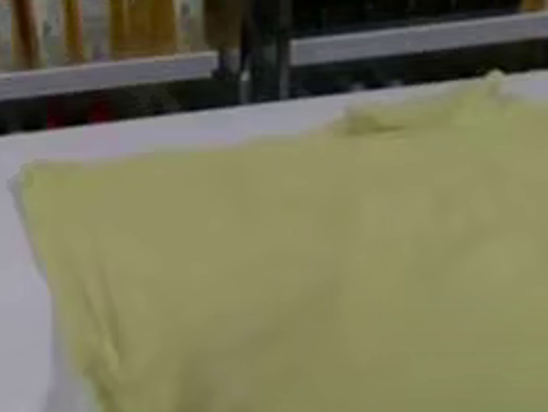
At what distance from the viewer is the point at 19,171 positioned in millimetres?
565

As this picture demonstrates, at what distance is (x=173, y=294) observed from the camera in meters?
0.396

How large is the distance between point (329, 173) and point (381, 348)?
19.9 cm

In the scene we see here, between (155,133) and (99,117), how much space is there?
66.6 cm

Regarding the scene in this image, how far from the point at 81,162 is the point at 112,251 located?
0.166 meters

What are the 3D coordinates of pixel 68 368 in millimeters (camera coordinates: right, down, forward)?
(-102, 80, 350)

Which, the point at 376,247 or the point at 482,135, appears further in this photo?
the point at 482,135

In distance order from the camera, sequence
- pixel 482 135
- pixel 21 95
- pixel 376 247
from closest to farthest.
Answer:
pixel 376 247 → pixel 482 135 → pixel 21 95

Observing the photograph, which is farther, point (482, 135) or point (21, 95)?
point (21, 95)

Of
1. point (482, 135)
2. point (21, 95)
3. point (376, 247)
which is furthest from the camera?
point (21, 95)

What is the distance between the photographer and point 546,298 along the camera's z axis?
41.8 cm

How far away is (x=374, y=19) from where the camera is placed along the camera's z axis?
4.270 ft

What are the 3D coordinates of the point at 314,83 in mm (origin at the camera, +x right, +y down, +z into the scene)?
(66, -227, 1479)

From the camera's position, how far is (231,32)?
3.737ft

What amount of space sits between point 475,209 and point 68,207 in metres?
0.263

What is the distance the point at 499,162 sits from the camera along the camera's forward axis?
0.574 meters

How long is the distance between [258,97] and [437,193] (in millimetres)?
663

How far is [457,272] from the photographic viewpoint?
435 mm

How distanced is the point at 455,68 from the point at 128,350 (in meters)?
1.331

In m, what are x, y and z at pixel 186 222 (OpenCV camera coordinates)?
(-0.057, 0.011, 0.475)

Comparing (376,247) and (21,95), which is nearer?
(376,247)

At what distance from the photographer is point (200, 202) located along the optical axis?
0.502 metres

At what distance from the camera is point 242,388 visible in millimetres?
333
